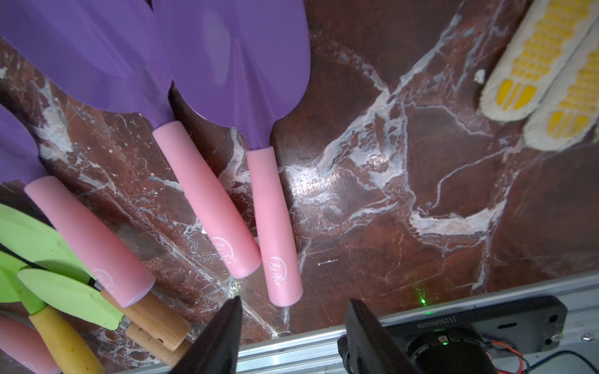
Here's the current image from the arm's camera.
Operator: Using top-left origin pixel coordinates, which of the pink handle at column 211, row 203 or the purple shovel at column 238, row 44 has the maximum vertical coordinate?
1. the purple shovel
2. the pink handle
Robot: 2. the pink handle
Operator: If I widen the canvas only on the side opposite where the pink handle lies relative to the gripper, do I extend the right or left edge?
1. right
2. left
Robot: 1. right
